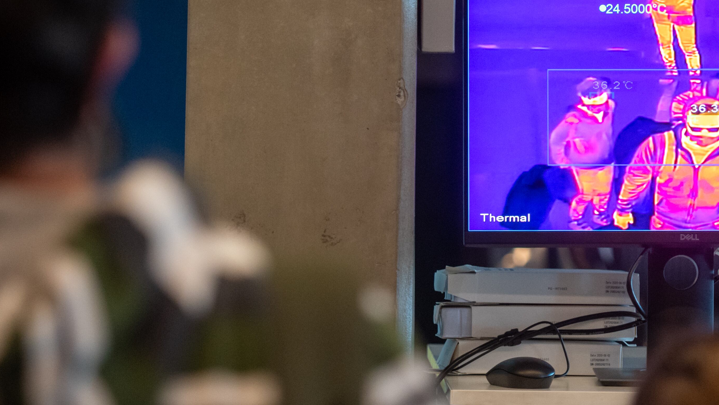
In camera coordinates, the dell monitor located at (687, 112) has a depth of 1.85 m.
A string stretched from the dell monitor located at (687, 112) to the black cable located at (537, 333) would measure 0.33 m.
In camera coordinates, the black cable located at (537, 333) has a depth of 1.92 m.
